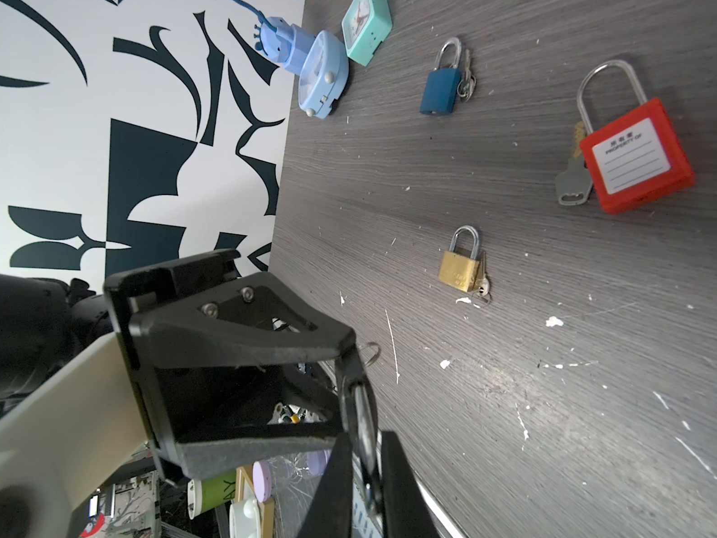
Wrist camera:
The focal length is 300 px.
What's the distance from my viewpoint to point x=575, y=282? I need it in cm. Number only.
20.0
What's the distance from my viewpoint to point x=708, y=171? I need it in cm. Number only.
15.3
What's the distance from my viewpoint to point x=456, y=240? I need it in cm. Number only.
27.7
What's the distance from my viewpoint to point x=356, y=413? I need it in cm. Number only.
9.7
What's the distance from my viewpoint to point x=358, y=365? I need it in cm. Number only.
11.0
What's the distance from my viewpoint to point x=705, y=447? I need it in cm. Number only.
14.8
